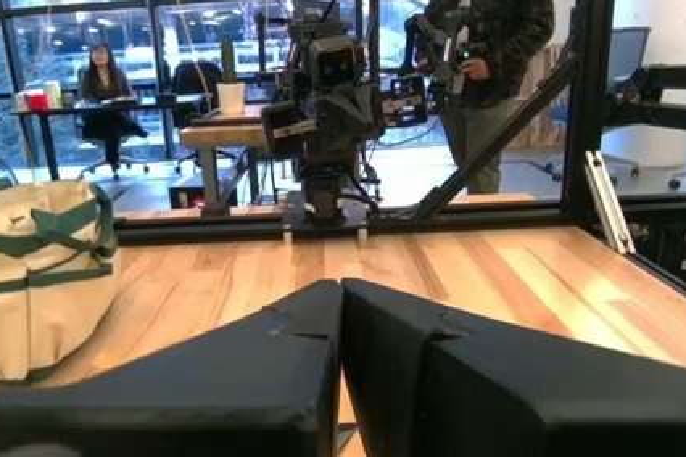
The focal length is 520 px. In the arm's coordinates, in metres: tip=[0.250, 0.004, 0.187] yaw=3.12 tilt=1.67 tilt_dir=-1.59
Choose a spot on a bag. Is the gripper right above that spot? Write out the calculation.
Bag: at (15, 287)
Spot straight below the gripper: below the picture
Error right in the picture ≈ -0.239 m
Error up in the picture ≈ 0.282 m
Picture right, in the arm's axes = (cos(yaw), sin(yaw)) = (cos(3.12), sin(3.12)) = (-1.000, 0.022)
Picture up, in the arm's axes = (-sin(yaw), cos(yaw)) = (-0.022, -1.000)
Move = error right × picture right + error up × picture up = -0.239 × (-1.000, 0.022) + 0.282 × (-0.022, -1.000) = (0.233, -0.287) m
Goal = tip + move = (0.250, 0.004) + (0.233, -0.287) = (0.483, -0.283) m
Distance to move = √(0.233² + (-0.287)²) = 0.370 m
Lined up (within 0.02 m)? 0.370 ≥ 0.02, so no
